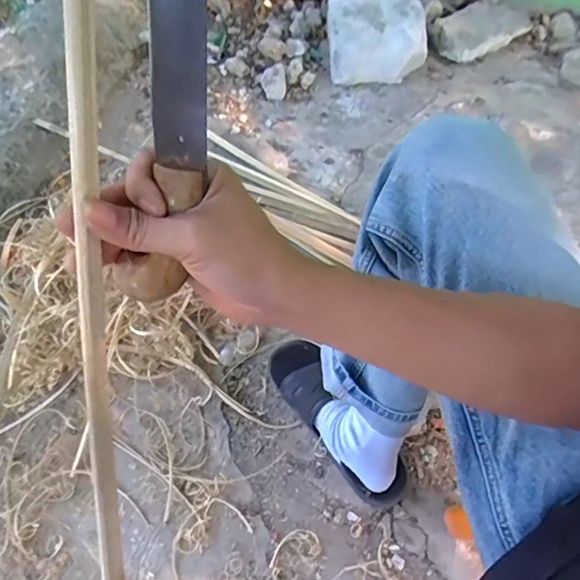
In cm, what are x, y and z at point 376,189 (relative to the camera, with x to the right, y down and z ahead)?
(8.0, -9.3, 47.4)

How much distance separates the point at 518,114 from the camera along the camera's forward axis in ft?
3.785

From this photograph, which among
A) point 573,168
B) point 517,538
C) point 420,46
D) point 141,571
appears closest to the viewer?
point 517,538

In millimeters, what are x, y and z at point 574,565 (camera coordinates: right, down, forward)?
(168, 163, 296)

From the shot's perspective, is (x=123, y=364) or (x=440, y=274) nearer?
(x=440, y=274)

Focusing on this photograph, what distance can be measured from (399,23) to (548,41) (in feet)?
1.499

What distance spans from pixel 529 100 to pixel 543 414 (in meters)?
1.060

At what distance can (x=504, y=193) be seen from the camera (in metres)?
0.403

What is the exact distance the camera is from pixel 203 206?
27.6 centimetres

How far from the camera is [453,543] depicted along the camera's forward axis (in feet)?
2.263

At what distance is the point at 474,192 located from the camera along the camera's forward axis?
15.83 inches

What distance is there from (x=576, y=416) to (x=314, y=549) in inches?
18.80

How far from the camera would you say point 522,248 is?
40.2cm

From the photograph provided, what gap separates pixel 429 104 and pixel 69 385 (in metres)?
0.972

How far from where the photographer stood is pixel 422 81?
1248 mm

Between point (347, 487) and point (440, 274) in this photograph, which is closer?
point (440, 274)

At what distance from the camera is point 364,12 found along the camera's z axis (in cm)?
123.8

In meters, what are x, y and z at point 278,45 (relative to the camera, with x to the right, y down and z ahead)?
(-0.028, -0.598, 1.254)

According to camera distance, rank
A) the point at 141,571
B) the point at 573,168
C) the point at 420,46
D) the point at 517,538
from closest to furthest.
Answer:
the point at 517,538 < the point at 141,571 < the point at 573,168 < the point at 420,46

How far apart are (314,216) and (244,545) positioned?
576 mm

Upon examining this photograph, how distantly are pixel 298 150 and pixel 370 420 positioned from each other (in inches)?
27.30

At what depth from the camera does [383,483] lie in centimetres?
69.1

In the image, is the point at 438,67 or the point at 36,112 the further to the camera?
the point at 438,67
